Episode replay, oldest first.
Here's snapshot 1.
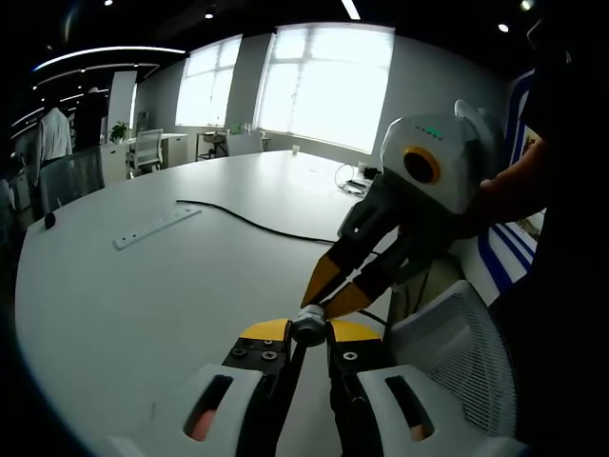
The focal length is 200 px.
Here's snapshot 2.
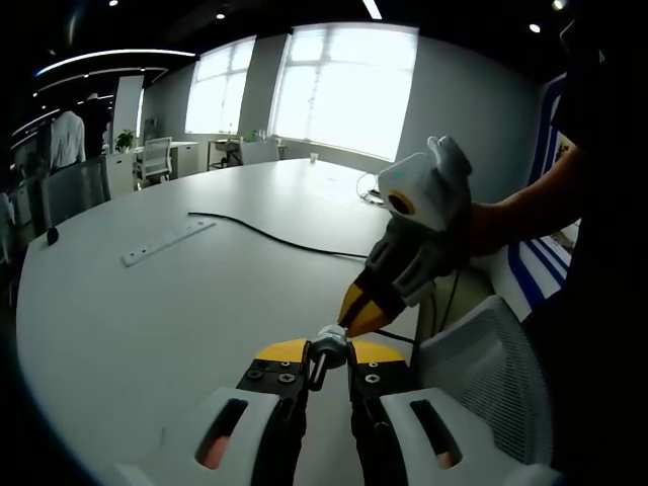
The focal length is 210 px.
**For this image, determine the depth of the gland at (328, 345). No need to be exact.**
~0.1 metres

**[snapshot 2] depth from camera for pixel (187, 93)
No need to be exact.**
~3.0 metres

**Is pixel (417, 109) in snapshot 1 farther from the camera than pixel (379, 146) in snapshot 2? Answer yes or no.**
no

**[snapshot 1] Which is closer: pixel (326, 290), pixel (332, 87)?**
pixel (326, 290)

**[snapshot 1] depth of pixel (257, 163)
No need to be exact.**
~1.2 metres

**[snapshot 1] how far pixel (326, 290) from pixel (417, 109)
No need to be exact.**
~2.3 metres

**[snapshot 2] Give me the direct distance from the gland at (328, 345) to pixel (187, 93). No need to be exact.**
~5.4 metres

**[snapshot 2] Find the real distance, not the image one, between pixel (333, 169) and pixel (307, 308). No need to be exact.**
~1.5 metres

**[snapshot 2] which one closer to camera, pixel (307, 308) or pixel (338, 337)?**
pixel (338, 337)

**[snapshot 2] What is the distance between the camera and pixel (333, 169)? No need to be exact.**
~1.7 metres

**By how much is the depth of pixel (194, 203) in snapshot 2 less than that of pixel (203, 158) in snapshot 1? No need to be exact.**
2.3 metres

